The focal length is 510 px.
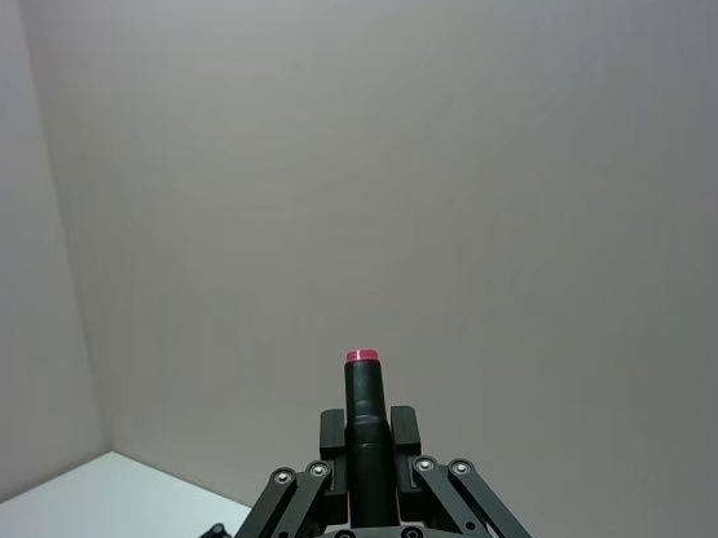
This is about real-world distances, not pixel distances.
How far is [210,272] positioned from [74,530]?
1.254 feet

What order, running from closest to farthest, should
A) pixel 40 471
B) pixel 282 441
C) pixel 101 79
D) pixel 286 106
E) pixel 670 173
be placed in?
pixel 670 173
pixel 286 106
pixel 282 441
pixel 101 79
pixel 40 471

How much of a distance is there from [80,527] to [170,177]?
46.4 centimetres

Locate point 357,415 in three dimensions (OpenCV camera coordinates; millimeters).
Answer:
(0, 44, 151)

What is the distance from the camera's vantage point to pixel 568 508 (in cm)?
38.4

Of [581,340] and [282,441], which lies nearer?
[581,340]

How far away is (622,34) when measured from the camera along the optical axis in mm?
307

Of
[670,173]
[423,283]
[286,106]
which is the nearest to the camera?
[670,173]

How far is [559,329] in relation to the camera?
0.363 metres

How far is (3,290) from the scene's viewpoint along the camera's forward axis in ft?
2.573

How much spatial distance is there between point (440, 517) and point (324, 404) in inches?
16.43

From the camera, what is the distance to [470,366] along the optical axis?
0.413 meters

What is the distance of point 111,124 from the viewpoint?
69.8 centimetres

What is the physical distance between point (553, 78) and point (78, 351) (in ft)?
2.843

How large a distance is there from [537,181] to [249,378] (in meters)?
0.402

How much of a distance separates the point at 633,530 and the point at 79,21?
85.2cm

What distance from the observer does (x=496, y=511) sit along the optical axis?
11.9cm

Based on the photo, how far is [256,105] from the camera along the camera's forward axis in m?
0.505

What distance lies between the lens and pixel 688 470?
0.329 meters

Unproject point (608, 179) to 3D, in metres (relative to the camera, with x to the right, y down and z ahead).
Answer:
(0.160, -0.058, 0.327)

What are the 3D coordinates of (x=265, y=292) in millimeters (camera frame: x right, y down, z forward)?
(-101, 26, 552)

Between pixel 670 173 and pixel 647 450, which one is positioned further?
pixel 647 450
